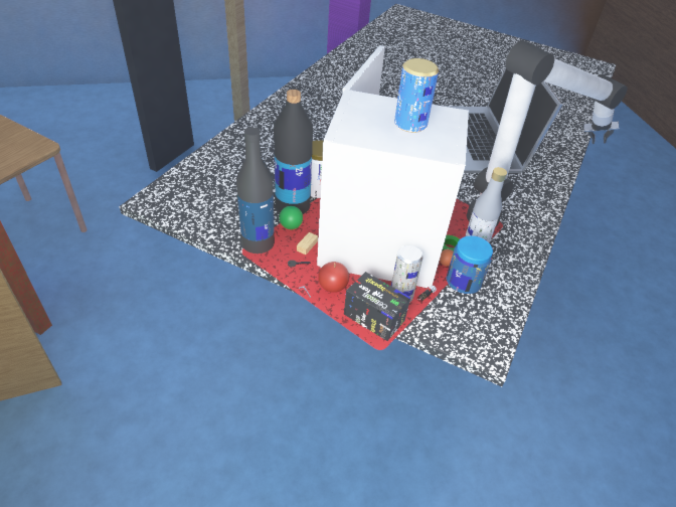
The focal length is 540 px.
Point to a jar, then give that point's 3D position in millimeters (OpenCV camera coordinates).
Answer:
(469, 265), at (278, 25, 1138)

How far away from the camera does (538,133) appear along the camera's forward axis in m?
1.482

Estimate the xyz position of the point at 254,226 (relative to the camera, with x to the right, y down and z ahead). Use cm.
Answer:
(-18.3, -5.8, 119.3)

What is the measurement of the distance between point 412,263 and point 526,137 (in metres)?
0.703

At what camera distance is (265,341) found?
218.3cm

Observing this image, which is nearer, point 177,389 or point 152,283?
point 177,389

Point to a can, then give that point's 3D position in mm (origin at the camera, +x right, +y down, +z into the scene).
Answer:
(415, 95), at (142, -288, 981)

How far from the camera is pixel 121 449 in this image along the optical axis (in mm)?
1841

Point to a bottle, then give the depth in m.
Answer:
(256, 197), 1.136 m

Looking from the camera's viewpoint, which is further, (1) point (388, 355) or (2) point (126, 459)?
(1) point (388, 355)

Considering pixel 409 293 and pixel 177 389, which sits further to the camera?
pixel 177 389

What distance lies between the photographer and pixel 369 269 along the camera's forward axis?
120.5cm

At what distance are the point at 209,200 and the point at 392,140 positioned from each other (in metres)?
0.563

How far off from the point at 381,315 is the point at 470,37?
1.607 m

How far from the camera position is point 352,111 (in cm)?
108.2

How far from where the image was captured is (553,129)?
68.67 inches

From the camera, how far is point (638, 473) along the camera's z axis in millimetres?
1876

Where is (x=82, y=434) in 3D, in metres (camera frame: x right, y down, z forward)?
(-0.862, 0.611, 1.871)

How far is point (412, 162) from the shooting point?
0.990 metres

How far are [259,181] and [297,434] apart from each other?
111.5cm
